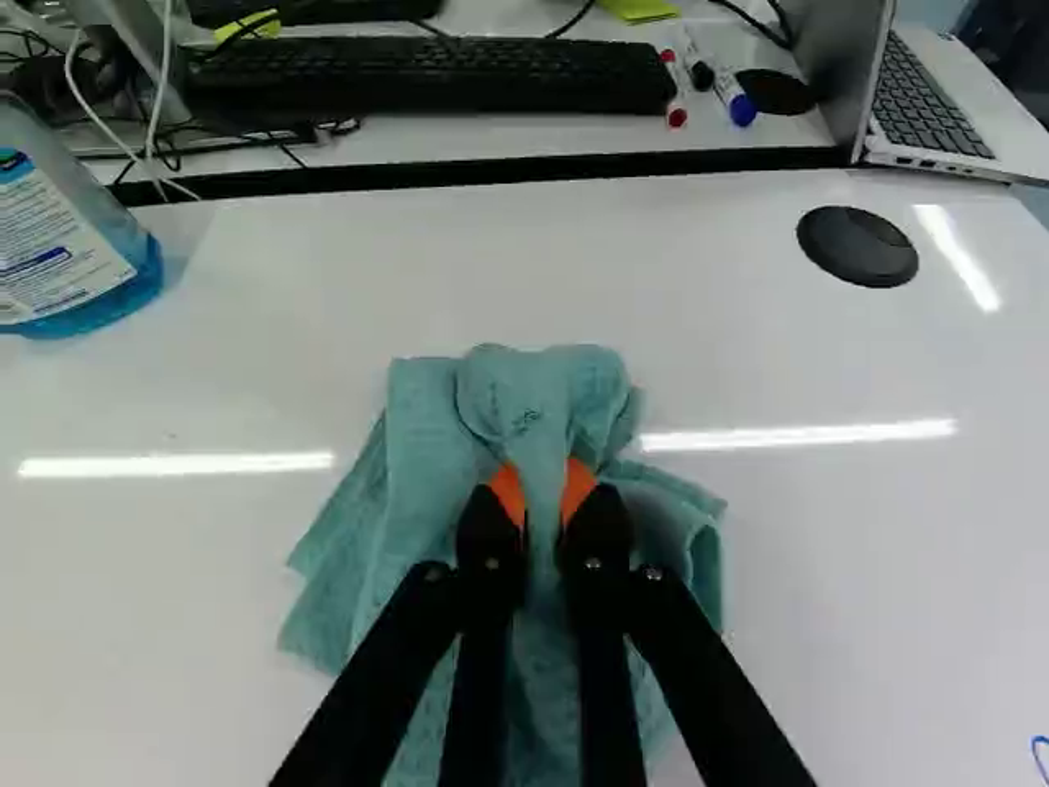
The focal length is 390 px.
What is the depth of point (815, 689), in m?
0.17
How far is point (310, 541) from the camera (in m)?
0.18
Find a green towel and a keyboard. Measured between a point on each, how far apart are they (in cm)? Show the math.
Green towel: pixel (482, 410), depth ≈ 16.6 cm
Keyboard: pixel (267, 82), depth ≈ 33.0 cm
Difference in the image plane ≈ 35.3 cm
Depth difference = 33.0 − 16.6 = 16.4 cm
Straight-line distance = √(difference in the image plane² + depth difference²) = √(35.3² + 16.4²) = 38.9 cm
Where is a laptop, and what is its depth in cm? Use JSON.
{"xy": [908, 99], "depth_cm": 36.7}
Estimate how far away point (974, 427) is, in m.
0.23
